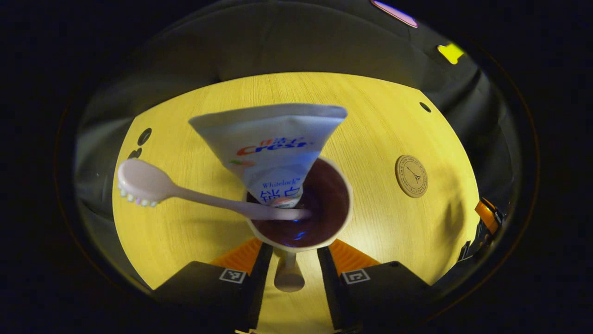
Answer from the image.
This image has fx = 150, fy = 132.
1. Which is nearer to us in this shot, pixel 229,232 or pixel 358,122?
pixel 229,232
2. Which is nearer to us in this shot, pixel 385,253 or pixel 327,241?
pixel 327,241
3. I'd like the distance from the camera to pixel 375,203. Use m. Leave out the unit.
0.193
